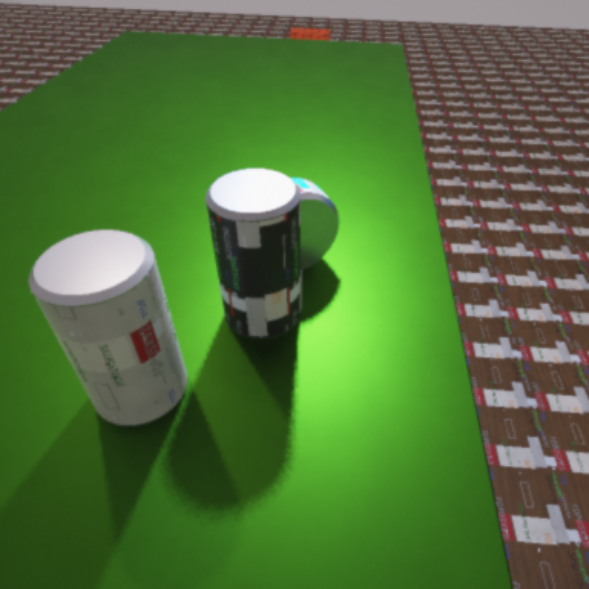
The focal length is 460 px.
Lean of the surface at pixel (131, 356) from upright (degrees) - 0°
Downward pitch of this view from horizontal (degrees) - 43°
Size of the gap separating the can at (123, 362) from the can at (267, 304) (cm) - 5 cm
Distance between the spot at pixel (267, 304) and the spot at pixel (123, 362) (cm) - 11 cm
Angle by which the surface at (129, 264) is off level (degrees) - 1°
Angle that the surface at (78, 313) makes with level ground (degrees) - 89°
